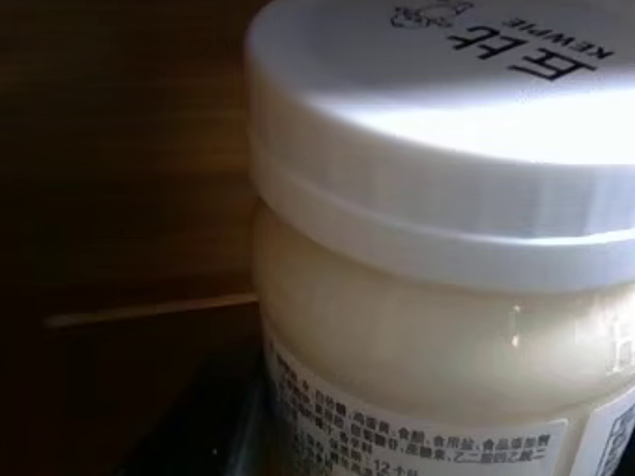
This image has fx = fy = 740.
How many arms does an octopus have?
An octopus has eight arms.
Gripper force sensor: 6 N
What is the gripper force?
The gripper force is 6 N.
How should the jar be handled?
Grip its sides firmly and keep it upright.
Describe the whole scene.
A jar with a white lid and pale, creamy contents fills the right side of the view, with a printed label around its lower part. Behind it is a dark brown, wood-like surface with a thin light line across it. The lower left is in deep shadow.
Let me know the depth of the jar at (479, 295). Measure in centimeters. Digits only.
6.2
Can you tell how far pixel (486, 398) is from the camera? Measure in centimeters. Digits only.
6.7
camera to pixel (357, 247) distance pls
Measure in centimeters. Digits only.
6.4
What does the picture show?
It shows a close-up of a white-lidded Kewpie jar with pale contents against a dark brown background.
